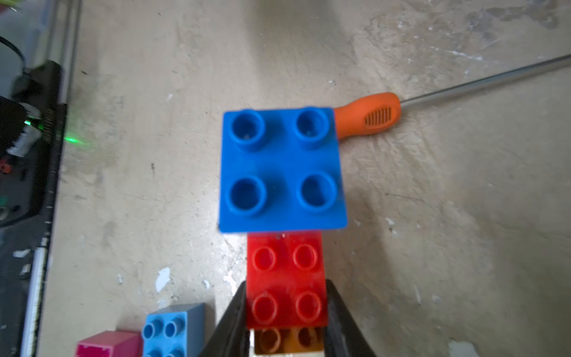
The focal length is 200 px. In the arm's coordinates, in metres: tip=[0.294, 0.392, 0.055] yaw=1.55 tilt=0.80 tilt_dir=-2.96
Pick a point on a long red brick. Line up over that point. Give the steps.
Long red brick: pixel (285, 278)
Going straight down, the gripper lands at: (285, 292)
Offset right in the picture ≈ 0.005 m
Offset up in the picture ≈ 0.008 m
Picture right, in the arm's axes = (cos(yaw), sin(yaw)) = (cos(1.55), sin(1.55)) = (0.021, 1.000)
Picture up, in the arm's axes = (-sin(yaw), cos(yaw)) = (-1.000, 0.021)
Move = offset right · picture right + offset up · picture up = 0.005 · (0.021, 1.000) + 0.008 · (-1.000, 0.021) = (-0.008, 0.005) m
New position = tip + move = (0.294, 0.392) + (-0.008, 0.005) = (0.286, 0.397) m
Length of the move = √((-0.008)² + 0.005²) = 0.009 m
Lined up before the move (within 0.02 m)? 0.009 < 0.02, so yes
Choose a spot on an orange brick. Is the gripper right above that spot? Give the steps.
Orange brick: pixel (287, 341)
Going straight down, the gripper lands at: (285, 292)
Offset right in the picture ≈ 0.004 m
Offset up in the picture ≈ -0.013 m
Picture right, in the arm's axes = (cos(yaw), sin(yaw)) = (cos(1.55), sin(1.55)) = (0.021, 1.000)
Picture up, in the arm's axes = (-sin(yaw), cos(yaw)) = (-1.000, 0.021)
Move = offset right · picture right + offset up · picture up = 0.004 · (0.021, 1.000) + (-0.013) · (-1.000, 0.021) = (0.013, 0.004) m
New position = tip + move = (0.294, 0.392) + (0.013, 0.004) = (0.307, 0.396) m
Length of the move = √(0.013² + 0.004²) = 0.014 m
Lined up (within 0.02 m)? 0.014 < 0.02, so yes
